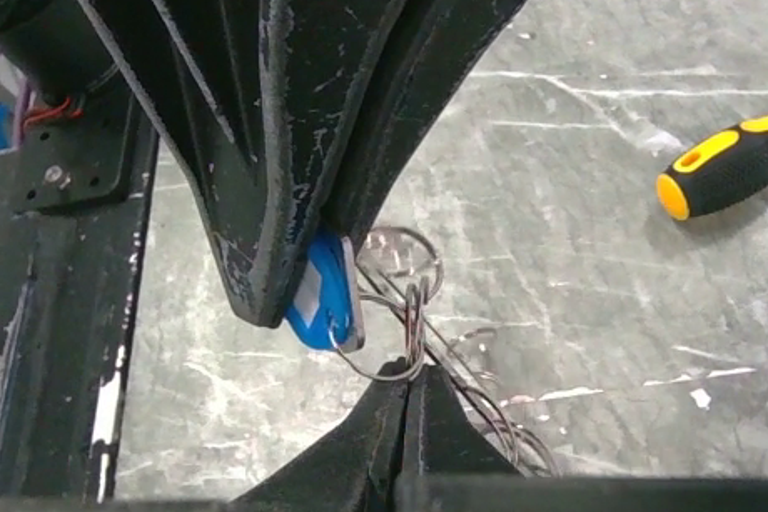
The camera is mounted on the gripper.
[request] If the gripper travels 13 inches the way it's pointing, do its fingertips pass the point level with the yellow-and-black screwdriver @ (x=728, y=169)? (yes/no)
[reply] yes
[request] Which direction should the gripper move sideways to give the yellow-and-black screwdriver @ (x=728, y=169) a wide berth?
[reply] left
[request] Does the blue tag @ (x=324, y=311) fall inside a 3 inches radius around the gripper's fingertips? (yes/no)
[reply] yes
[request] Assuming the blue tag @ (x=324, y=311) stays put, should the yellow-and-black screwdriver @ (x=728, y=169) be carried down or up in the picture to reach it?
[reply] down
